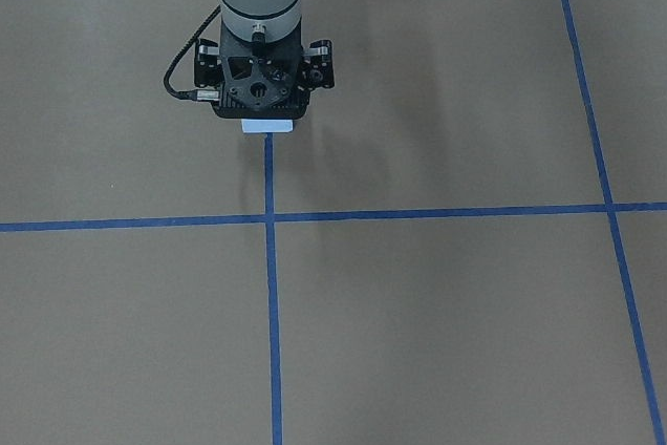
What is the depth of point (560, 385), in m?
0.774
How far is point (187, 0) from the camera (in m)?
0.954
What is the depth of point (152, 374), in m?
0.759
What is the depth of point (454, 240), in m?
0.837
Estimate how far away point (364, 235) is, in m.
0.833
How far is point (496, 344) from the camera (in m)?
0.787
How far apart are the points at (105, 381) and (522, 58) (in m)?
0.628
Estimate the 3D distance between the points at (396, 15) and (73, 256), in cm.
50.0
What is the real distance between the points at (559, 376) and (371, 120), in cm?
35.6
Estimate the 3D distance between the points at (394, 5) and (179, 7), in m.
0.283
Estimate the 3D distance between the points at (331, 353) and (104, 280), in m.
0.262
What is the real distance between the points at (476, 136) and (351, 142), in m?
0.154
